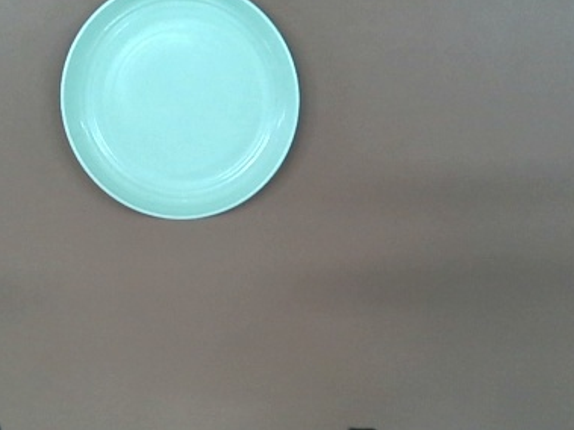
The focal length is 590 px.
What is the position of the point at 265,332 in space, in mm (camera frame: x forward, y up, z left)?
(574, -115, 22)

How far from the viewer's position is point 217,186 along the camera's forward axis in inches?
20.45

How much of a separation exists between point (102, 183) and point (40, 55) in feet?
0.40

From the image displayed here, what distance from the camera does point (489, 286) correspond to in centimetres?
58.6

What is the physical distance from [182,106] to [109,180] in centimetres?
9.1

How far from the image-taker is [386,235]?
22.07 inches

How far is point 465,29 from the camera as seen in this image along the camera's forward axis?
51.9cm

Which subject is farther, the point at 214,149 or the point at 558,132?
the point at 558,132

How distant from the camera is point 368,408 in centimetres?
60.9

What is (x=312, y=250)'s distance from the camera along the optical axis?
55.6 centimetres

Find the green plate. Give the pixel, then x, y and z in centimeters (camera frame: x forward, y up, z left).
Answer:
(180,97), at (50.2, 10.1, 9.2)

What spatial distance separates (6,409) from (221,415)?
222 millimetres

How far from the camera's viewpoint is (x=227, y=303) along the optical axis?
1.842 ft

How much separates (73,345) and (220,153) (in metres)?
0.24

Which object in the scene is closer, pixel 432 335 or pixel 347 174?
pixel 347 174

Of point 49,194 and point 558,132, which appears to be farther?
point 558,132

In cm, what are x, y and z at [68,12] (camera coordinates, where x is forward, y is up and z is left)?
(47.7, 17.0, 18.3)

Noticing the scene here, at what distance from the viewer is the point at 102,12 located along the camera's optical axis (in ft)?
1.50
